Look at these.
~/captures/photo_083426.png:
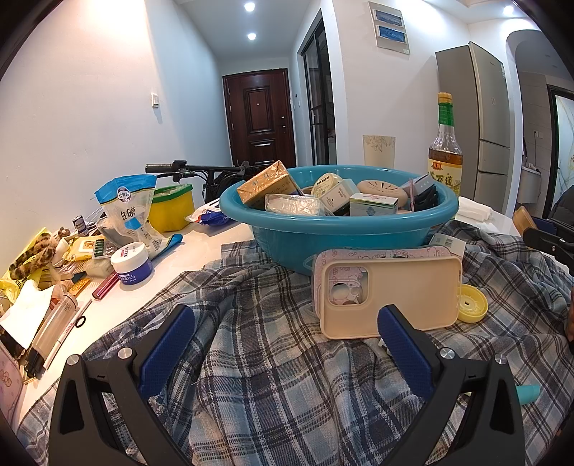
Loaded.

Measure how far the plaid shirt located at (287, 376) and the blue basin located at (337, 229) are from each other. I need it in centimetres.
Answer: around 12.7 cm
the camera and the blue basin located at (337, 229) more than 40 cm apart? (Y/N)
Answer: N
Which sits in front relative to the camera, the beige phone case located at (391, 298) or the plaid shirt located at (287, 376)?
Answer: the plaid shirt
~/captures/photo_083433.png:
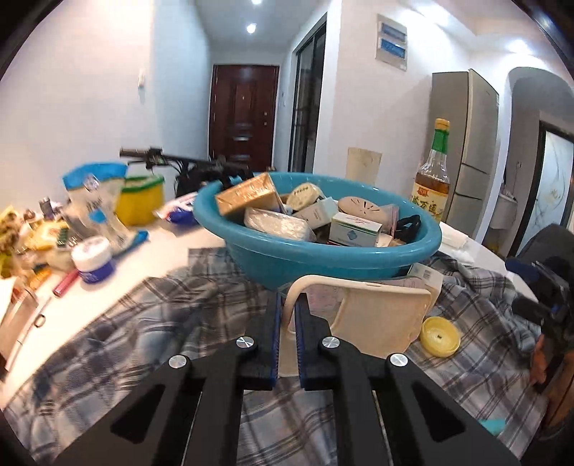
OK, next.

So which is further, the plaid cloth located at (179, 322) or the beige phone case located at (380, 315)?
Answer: the plaid cloth
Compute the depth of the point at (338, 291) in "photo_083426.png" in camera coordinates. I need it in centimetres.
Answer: around 19.1 cm
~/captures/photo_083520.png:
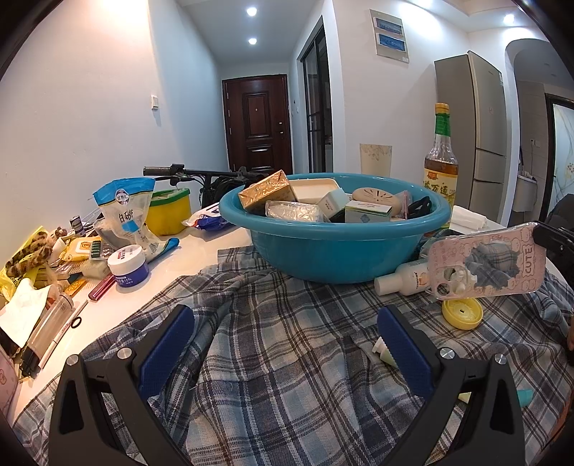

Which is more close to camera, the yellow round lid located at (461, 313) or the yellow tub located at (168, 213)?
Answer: the yellow round lid
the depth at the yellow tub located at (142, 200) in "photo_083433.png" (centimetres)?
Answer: around 37.1 cm
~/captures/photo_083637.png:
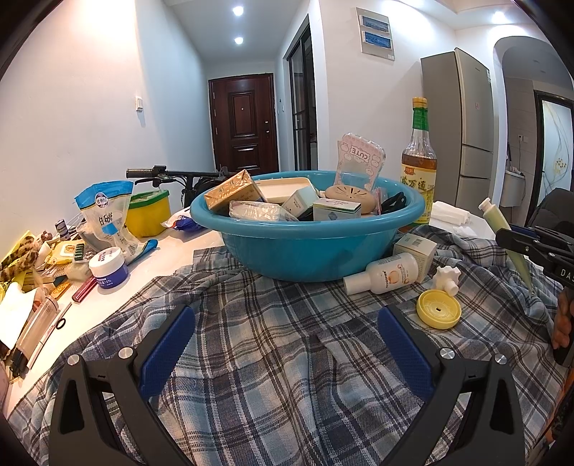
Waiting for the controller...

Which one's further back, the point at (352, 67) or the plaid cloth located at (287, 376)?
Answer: the point at (352, 67)
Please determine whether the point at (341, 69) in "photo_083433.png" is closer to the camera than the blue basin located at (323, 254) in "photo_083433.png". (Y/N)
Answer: N
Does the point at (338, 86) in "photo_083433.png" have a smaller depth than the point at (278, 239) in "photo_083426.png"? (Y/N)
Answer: N
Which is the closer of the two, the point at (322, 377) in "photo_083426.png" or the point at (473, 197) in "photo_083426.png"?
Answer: the point at (322, 377) in "photo_083426.png"
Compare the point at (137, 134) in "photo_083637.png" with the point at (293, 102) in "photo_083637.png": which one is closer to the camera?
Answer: the point at (137, 134) in "photo_083637.png"
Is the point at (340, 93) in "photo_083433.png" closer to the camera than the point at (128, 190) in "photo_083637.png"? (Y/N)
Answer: N
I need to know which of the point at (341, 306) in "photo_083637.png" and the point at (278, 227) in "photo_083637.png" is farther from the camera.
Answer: the point at (341, 306) in "photo_083637.png"
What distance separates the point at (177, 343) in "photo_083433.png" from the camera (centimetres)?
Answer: around 16.3 cm
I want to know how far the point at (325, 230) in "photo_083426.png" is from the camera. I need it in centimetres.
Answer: around 17.5 cm
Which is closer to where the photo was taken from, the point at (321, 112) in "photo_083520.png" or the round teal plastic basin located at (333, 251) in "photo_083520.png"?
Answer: the round teal plastic basin located at (333, 251) in "photo_083520.png"
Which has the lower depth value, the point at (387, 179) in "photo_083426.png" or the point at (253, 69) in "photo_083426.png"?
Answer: the point at (387, 179) in "photo_083426.png"
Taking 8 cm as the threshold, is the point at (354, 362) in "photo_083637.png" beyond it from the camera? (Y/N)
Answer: Y
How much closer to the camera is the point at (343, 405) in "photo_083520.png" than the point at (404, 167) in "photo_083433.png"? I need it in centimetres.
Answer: 151.4 cm
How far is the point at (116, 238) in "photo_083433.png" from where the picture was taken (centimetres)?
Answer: around 27.7 cm
